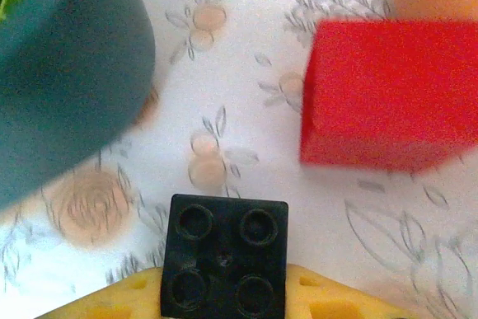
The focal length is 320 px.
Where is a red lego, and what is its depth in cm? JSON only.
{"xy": [391, 86], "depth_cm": 7.6}
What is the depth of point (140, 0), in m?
0.092
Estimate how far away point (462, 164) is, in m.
0.099
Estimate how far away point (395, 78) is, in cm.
7.6
